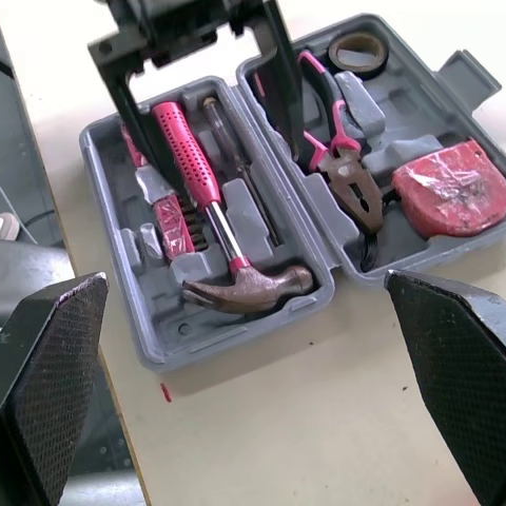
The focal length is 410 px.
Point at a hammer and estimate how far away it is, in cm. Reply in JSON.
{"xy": [212, 215], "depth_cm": 27.1}
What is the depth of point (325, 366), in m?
0.235
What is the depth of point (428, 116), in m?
0.282
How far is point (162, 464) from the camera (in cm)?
23.0
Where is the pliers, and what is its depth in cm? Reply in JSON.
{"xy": [343, 158], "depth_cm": 27.0}
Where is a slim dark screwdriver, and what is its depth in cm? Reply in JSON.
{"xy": [237, 158], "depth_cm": 29.0}
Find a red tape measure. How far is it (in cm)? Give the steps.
Position in the image: (450, 189)
Endpoints: (405, 215), (499, 171)
Apparent size = sqrt((499 - 405)^2 + (215 - 171)^2) = 104 px
Actual size ≈ 5.9 cm
Distance from the camera = focal length * actual size / apparent size = 410 * 5.9 / 104 = 23.3 cm
